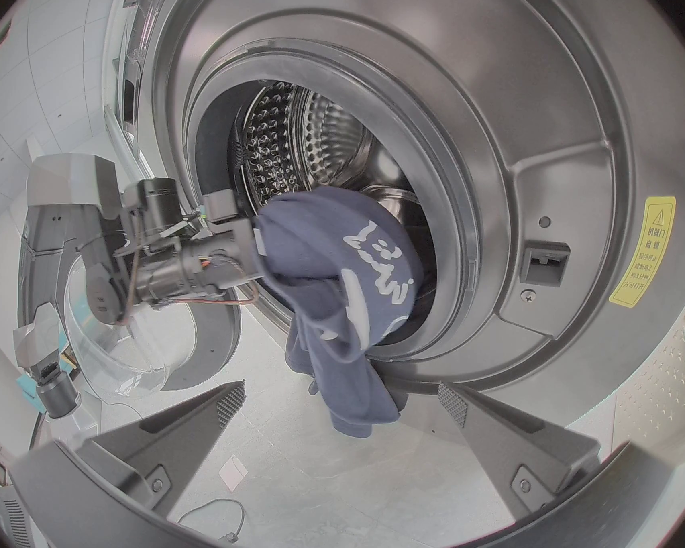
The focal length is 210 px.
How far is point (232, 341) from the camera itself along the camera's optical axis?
37.3 centimetres

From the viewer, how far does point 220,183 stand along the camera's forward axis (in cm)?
23.3

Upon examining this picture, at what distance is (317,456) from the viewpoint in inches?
16.03

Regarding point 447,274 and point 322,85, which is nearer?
point 322,85

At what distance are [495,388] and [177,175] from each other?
0.440 m

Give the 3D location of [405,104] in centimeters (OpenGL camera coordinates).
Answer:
(2.5, 6.7, -6.7)

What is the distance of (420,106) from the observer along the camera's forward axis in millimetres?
65

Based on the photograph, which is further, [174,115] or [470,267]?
[174,115]

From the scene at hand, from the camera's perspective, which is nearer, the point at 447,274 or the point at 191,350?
the point at 447,274

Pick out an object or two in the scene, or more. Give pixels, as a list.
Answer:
- drum (303, 146)

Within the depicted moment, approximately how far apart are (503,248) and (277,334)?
46.1 cm

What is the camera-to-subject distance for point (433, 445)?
0.349 m

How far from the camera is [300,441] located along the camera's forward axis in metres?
0.451

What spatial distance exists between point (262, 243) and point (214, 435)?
118 mm

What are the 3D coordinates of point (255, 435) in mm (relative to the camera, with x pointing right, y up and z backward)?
(-259, -485, -493)

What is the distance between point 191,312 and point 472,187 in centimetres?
41.6

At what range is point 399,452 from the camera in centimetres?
36.3

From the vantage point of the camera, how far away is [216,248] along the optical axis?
0.561 ft
